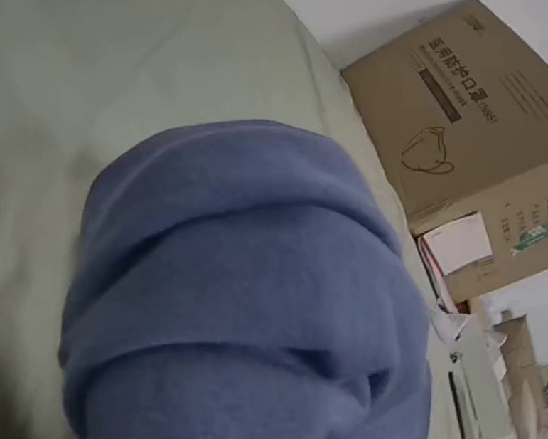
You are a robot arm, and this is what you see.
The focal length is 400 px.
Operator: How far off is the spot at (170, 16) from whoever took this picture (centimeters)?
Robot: 26 centimeters
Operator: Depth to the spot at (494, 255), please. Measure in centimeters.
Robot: 96 centimeters
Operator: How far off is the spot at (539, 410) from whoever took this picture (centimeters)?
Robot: 141 centimeters
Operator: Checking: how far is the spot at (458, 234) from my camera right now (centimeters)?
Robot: 87 centimeters
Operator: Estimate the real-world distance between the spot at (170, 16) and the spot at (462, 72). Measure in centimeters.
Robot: 90 centimeters
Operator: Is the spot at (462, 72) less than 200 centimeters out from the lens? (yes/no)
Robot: yes
